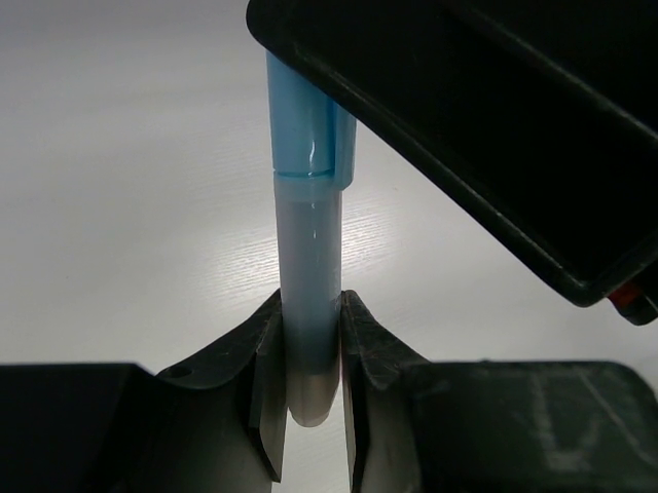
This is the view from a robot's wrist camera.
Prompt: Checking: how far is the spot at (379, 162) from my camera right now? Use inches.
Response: 17.9 inches.

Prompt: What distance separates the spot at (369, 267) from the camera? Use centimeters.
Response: 40.6 centimeters.

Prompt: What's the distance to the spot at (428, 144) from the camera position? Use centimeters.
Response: 6.9 centimeters.

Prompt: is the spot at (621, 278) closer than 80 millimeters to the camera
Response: Yes.

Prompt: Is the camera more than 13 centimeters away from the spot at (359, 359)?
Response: No.

